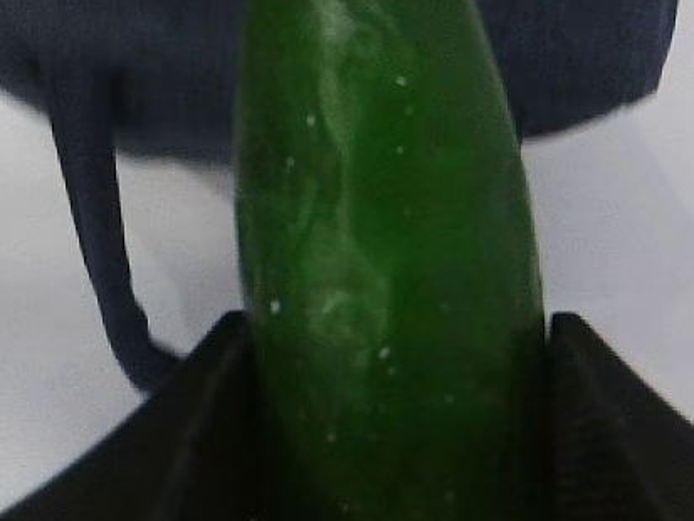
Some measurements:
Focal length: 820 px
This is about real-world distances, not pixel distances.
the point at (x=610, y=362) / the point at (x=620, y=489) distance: 22 mm.
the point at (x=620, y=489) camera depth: 83 mm.
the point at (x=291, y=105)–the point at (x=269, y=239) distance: 17 mm.
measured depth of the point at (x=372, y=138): 98 mm.
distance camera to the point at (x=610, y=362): 101 mm.
